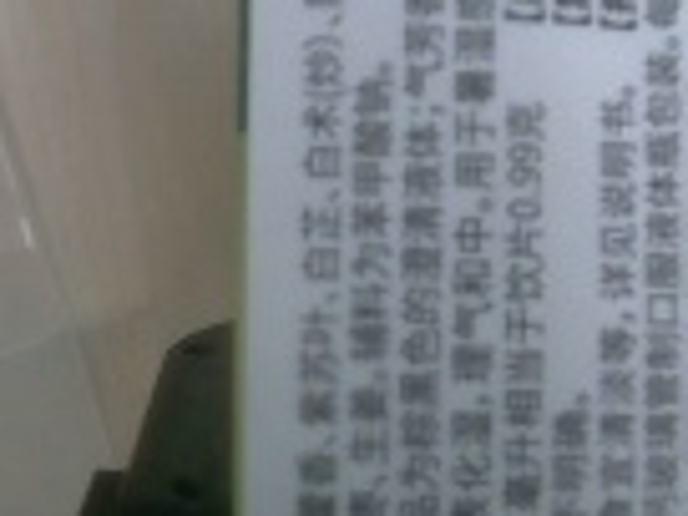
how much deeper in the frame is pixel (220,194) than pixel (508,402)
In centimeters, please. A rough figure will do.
14
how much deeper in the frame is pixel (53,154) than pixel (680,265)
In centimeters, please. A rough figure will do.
13
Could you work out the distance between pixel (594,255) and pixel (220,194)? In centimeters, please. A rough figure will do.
14
